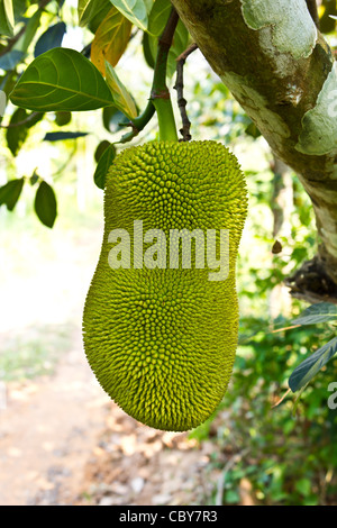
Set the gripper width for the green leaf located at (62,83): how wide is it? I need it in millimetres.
80 millimetres.
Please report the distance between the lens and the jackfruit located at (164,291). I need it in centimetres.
100 centimetres.
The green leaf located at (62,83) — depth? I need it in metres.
0.98 metres.
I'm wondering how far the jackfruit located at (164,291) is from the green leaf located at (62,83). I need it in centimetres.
30 centimetres.
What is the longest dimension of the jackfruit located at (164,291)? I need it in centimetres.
38 centimetres.
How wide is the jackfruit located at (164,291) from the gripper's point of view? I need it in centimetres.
18 centimetres.
